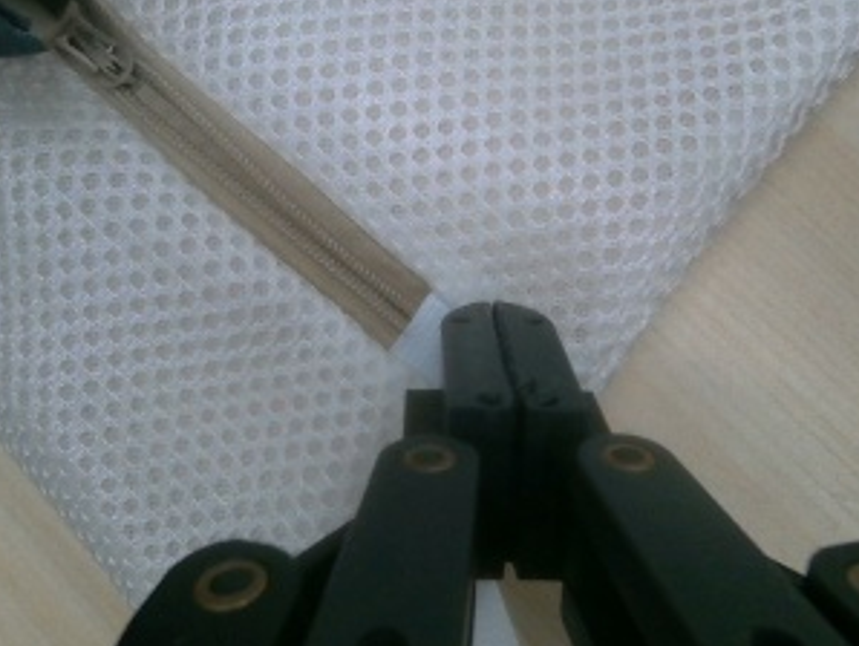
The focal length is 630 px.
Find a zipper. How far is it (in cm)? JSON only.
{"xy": [229, 162], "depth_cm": 11.8}
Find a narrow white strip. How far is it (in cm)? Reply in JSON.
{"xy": [416, 347], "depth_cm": 10.5}
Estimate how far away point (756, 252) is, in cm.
11.0
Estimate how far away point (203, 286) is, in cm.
11.6
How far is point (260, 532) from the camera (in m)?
0.098
